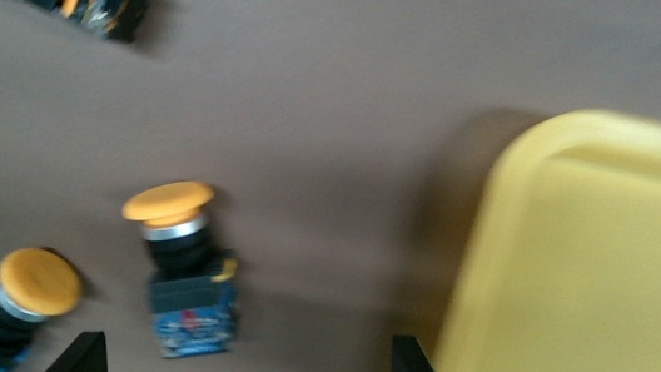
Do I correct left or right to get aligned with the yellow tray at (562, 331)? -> right
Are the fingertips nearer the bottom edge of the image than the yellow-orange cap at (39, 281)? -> yes
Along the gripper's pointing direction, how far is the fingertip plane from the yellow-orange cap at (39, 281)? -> 65 mm
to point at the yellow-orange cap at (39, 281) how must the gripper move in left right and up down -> left 105 mm, up 0 mm
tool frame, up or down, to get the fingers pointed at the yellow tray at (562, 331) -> down
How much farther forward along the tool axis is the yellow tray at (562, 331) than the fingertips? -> 76 mm
